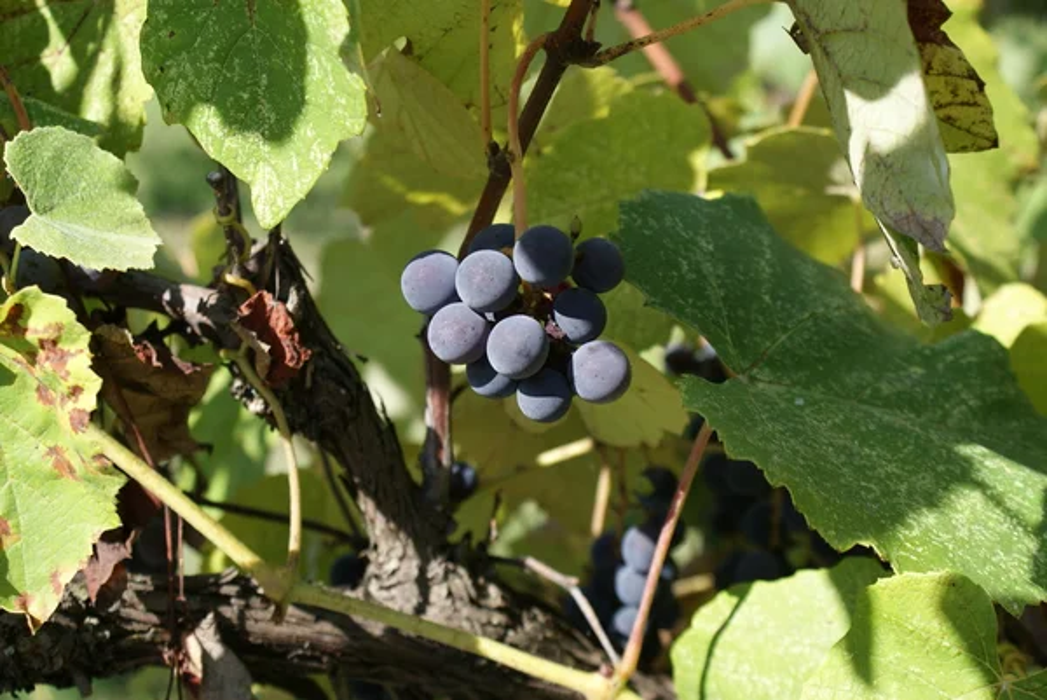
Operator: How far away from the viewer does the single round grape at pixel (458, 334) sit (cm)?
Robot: 46.6 centimetres
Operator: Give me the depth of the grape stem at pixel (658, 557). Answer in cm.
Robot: 52.0 centimetres
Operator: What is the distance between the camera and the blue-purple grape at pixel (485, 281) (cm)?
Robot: 46.0 centimetres
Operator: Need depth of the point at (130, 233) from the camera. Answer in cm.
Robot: 46.2 centimetres
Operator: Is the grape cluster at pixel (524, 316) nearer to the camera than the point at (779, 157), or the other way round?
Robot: the grape cluster at pixel (524, 316)
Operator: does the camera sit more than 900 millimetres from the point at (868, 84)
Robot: no
